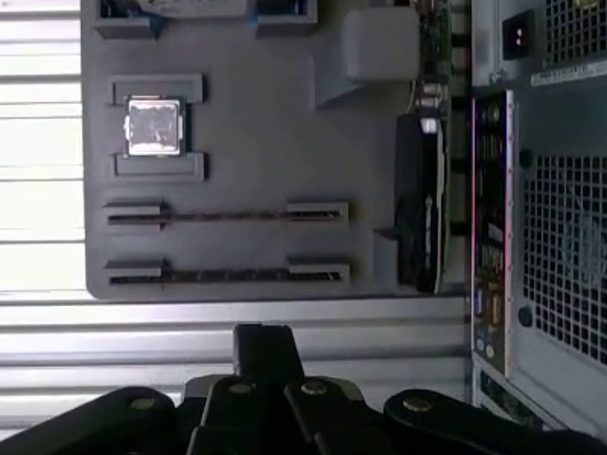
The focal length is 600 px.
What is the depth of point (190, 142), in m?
0.369
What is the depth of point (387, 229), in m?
0.366
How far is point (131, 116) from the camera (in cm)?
35.7
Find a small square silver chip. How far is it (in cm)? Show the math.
Pixel: (154, 120)
Endpoints: (125, 127), (183, 127)
Span in pixels = 183 - 125 = 58 px
Actual span ≈ 3.4 cm
Depth = focal length × actual span / span in pixels = 600 × 3.4 / 58 = 35.2 cm
